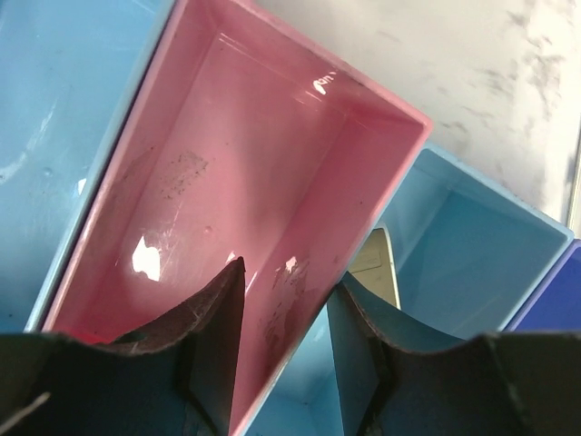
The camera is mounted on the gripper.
<question>Which direction and how far sideways to align the fingertips with the light blue bin located at (75, 56) (cm)?</question>
<answer>My estimate is 8.5 cm to the left.</answer>
<question>How far am I from the pink bin located at (260, 152), measured at the fingertips (cm)?</question>
<answer>It's 5.3 cm.</answer>
<question>How far is the light blue bin located at (75, 56) beyond where the jaws currently end, along the gripper axis (cm)?</question>
<answer>That'd be 6.4 cm.</answer>
